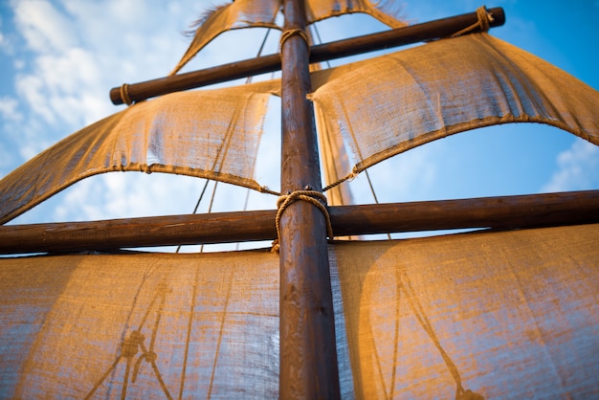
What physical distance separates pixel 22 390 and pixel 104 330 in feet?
1.12

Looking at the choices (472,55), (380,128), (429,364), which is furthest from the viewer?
(472,55)

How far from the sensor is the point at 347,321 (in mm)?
1632

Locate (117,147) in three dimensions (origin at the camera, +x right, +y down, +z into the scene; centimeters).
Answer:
(-113, -32, 251)

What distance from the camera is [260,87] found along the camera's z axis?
10.4ft

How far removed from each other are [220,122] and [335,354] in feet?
5.58

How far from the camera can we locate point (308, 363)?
1.23 m

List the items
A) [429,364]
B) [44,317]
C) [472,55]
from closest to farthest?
1. [429,364]
2. [44,317]
3. [472,55]

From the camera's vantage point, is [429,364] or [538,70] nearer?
[429,364]

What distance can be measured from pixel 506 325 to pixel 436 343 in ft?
0.92

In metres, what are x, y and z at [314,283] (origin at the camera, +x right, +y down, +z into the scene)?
(0.05, 0.30, 1.44)

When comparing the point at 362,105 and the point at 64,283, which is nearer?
the point at 64,283

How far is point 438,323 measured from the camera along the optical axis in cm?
161

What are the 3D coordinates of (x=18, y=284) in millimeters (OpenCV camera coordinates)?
(-1343, 405, 1941)

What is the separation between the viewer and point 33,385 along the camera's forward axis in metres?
1.57

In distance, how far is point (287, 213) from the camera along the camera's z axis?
1.65 metres

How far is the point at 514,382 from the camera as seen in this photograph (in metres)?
1.44

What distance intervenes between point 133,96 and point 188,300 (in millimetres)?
2232

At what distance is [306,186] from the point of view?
5.74 ft

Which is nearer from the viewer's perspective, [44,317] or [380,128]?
[44,317]

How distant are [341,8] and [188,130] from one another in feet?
8.12

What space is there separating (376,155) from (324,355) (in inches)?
45.2

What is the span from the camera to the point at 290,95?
2340 millimetres
